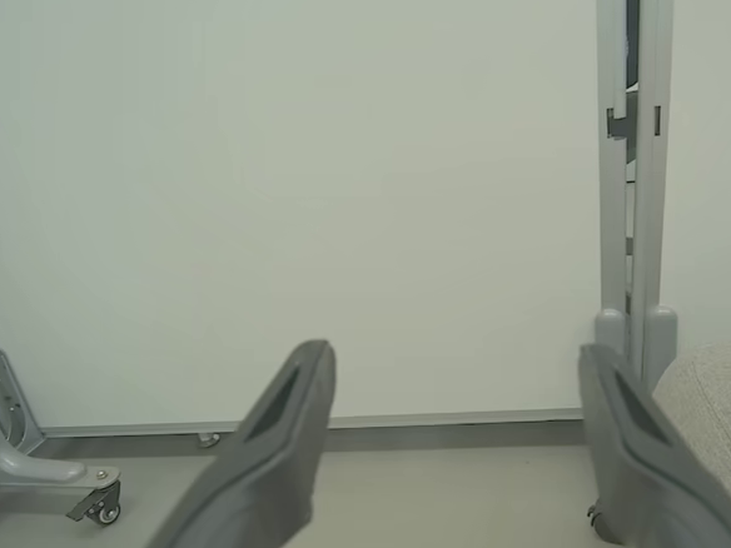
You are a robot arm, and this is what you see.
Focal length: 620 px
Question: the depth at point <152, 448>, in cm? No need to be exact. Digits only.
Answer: 109

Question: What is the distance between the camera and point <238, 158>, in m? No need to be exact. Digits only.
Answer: 0.84

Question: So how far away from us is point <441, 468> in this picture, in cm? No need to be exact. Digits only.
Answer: 91

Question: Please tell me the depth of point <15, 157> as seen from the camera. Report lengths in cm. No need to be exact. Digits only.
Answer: 91

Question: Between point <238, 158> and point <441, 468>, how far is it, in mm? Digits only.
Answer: 533

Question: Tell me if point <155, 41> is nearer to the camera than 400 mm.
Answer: no

